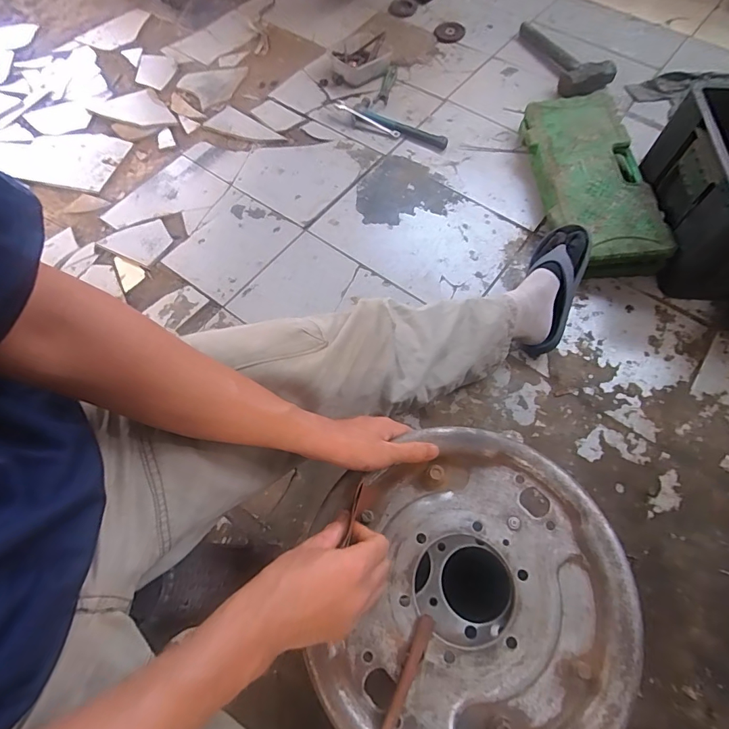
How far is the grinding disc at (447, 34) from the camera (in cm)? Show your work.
Edge pixels: (433, 32), (465, 32)
Physical size ~ 9.4 cm
Size in the image = 465 - 433 = 32 px
Focal length ~ 430 px
Distance = focal length * physical size / size in the image = 430 * 9.4 / 32 = 126.3 cm
